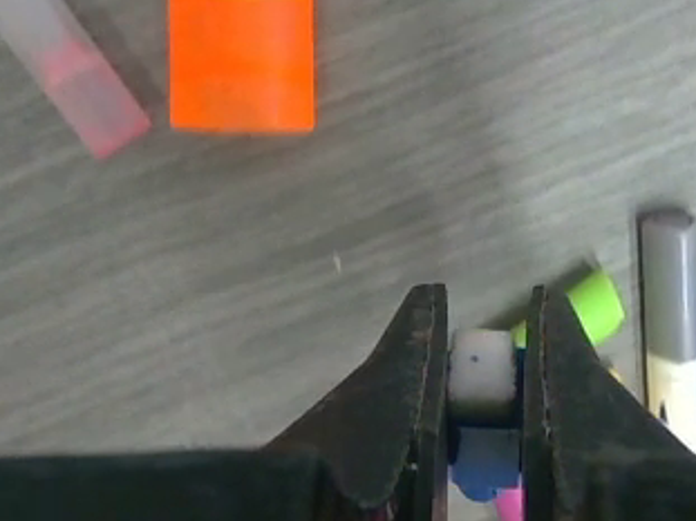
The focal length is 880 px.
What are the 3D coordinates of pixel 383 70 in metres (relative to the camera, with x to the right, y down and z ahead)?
(0.007, -0.038, 0.175)

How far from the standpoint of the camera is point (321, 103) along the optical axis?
0.585 feet

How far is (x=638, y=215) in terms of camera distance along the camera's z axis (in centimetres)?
18.2

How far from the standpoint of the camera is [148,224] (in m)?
0.188

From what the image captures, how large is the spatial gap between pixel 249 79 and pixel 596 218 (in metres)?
0.077

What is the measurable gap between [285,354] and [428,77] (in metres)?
0.067

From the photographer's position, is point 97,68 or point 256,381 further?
point 256,381

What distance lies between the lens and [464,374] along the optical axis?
0.116 m

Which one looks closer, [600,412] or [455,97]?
[600,412]

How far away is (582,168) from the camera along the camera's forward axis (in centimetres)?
17.9

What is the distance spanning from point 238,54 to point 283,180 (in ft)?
0.101

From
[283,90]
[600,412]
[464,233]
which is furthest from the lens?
[464,233]

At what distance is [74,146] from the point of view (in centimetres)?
18.4

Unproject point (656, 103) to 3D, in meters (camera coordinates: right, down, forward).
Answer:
(0.064, -0.033, 0.174)

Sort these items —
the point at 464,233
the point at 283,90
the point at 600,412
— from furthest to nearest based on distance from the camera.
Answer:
the point at 464,233 > the point at 283,90 > the point at 600,412

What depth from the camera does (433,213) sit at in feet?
0.604

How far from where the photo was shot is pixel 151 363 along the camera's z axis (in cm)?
19.7

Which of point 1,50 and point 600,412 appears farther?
point 1,50

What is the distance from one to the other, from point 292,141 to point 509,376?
0.083m

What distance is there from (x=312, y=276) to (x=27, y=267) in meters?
0.057

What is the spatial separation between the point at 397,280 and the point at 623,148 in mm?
56

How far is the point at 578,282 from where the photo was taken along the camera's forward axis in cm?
18.6

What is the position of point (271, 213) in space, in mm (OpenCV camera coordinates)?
(-15, -10, 186)
